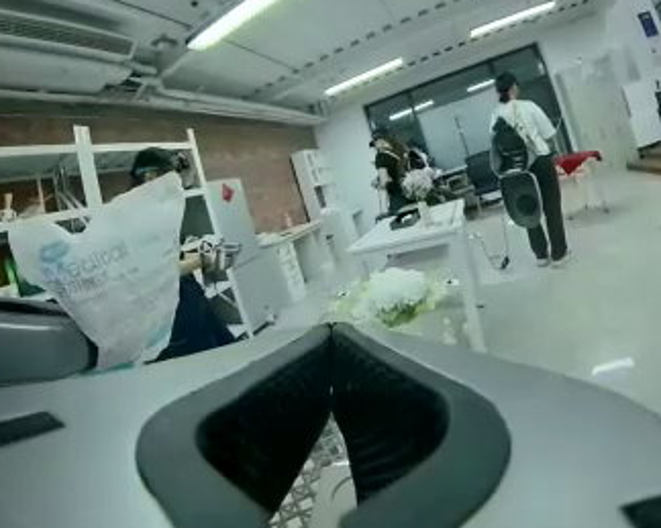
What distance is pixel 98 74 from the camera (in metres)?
1.782

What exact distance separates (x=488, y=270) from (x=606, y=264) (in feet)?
3.260

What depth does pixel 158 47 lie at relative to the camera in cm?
218.5

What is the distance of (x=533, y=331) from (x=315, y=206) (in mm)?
3415

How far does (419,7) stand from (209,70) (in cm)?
259.5

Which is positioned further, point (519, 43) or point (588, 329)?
point (519, 43)

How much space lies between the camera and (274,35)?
2593 mm

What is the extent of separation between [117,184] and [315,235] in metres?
2.507

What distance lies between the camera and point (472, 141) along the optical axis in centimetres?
414.0

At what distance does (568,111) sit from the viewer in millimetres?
3524

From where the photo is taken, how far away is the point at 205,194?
2.521 m

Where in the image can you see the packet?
(115,264)

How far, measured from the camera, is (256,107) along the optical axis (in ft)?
11.703

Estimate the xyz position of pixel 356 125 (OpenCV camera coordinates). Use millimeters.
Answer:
(383, -2054, 4249)

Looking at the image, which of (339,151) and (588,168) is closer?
(588,168)

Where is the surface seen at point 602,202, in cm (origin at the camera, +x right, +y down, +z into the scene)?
(300.9, -48.8, 269.2)

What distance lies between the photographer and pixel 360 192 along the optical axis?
4.558 m

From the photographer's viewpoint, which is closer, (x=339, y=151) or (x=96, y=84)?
(x=96, y=84)
